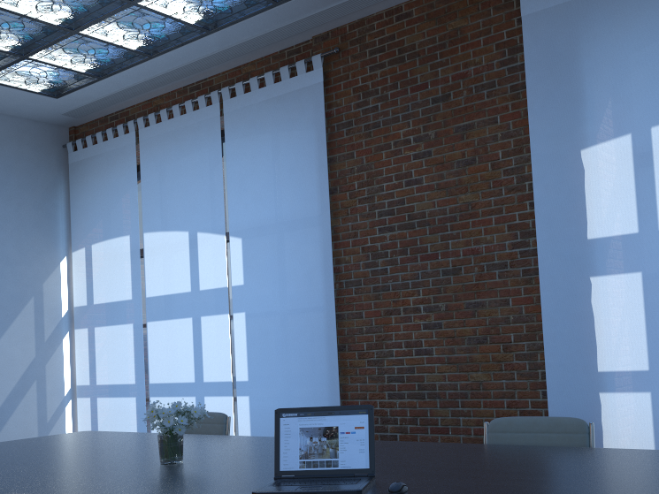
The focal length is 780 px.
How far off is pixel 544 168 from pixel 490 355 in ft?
4.52

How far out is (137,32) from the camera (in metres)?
6.72

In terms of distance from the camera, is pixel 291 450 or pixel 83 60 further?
pixel 83 60

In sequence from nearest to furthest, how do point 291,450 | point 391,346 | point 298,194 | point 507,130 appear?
1. point 291,450
2. point 507,130
3. point 391,346
4. point 298,194

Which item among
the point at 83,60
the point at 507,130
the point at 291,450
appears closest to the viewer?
the point at 291,450

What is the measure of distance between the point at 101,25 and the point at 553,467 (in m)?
5.23

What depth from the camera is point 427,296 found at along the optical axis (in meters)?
5.95

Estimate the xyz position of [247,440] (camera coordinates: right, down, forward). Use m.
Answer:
(-0.48, 1.12, 4.49)

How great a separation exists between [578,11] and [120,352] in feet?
18.2

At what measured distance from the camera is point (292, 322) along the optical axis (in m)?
6.73

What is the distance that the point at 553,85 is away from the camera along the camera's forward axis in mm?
5333

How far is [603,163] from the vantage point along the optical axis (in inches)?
199

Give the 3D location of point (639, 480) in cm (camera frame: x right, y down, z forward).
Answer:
(104, 78, 254)

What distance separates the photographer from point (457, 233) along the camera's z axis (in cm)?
582

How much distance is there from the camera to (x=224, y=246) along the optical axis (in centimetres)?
733

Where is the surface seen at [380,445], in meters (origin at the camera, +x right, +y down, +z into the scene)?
(0.26, 1.00, 3.88)

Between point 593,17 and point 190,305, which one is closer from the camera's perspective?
point 593,17

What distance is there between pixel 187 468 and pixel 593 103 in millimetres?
3478

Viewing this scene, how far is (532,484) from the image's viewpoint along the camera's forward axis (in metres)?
2.59

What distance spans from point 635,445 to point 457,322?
1.55 m

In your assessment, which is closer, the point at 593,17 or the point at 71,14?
the point at 593,17

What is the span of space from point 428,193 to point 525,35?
1.32 m

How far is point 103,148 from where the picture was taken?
8653 mm
